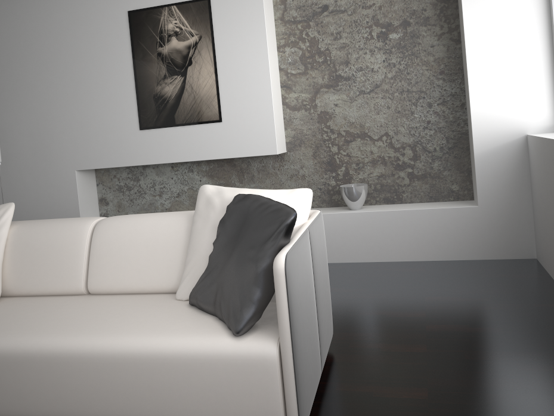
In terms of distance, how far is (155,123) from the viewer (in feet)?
14.2

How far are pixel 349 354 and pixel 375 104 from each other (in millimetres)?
2228

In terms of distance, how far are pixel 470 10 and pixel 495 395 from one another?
8.60 feet

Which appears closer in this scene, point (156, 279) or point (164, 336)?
point (164, 336)

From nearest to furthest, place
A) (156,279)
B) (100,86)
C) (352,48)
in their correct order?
(156,279), (352,48), (100,86)

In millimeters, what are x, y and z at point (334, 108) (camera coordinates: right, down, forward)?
(471, -803, 4207)

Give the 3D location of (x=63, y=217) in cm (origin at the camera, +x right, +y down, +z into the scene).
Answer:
(-191, 8, 473)

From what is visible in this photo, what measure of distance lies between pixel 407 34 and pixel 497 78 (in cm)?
78

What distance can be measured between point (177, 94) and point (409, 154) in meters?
1.94

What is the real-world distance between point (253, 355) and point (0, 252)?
61.3 inches

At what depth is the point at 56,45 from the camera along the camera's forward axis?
14.7ft

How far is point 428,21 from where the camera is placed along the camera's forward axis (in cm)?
391

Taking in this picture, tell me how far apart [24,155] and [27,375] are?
3.26 meters

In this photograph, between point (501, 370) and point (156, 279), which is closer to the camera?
point (501, 370)

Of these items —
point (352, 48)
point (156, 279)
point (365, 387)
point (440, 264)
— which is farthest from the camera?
point (352, 48)

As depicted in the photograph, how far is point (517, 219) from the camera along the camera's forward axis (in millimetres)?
3728

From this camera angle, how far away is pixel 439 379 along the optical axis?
222 centimetres

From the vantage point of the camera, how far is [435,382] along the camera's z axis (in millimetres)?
2199

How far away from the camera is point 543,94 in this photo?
3.54 metres

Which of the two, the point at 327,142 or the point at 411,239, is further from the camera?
the point at 327,142

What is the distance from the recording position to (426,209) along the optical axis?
3.88 metres

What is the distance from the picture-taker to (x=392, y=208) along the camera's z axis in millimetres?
4049

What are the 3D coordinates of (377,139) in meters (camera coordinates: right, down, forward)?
(0.81, -0.54, 4.16)
